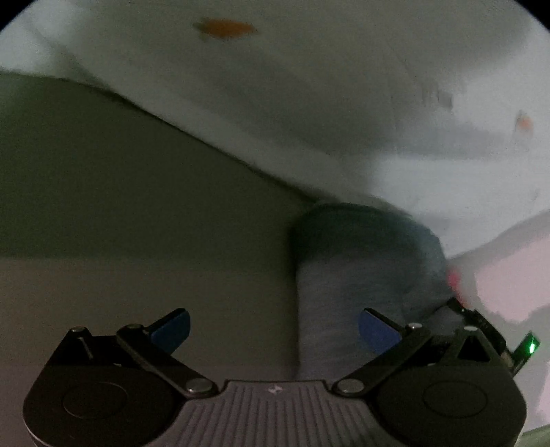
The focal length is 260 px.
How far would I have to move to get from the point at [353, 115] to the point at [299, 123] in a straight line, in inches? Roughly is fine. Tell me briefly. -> About 3 in.
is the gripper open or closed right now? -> the gripper is open, with a gap between its fingers.
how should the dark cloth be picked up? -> pinch an edge gently and lift slowly
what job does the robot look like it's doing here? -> handling or folding some fabric
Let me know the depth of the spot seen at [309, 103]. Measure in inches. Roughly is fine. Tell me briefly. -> About 12 in.
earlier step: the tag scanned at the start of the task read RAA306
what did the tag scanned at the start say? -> RAA306
